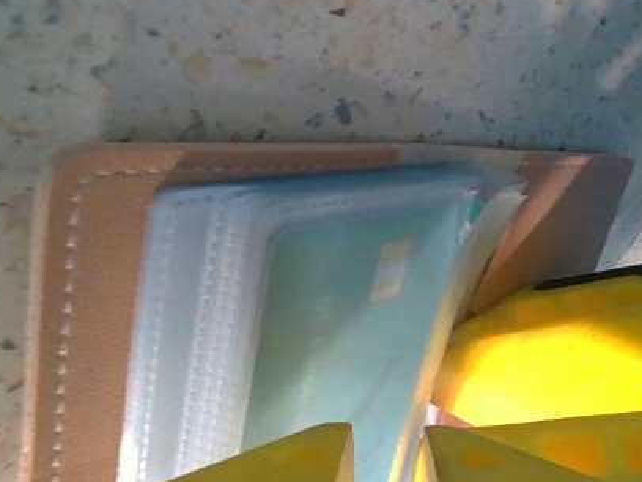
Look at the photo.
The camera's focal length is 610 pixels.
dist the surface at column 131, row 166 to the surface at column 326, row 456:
2 inches
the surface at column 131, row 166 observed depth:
3 inches
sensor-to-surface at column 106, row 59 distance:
3 inches
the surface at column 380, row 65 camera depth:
4 inches
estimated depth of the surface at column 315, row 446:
3 inches
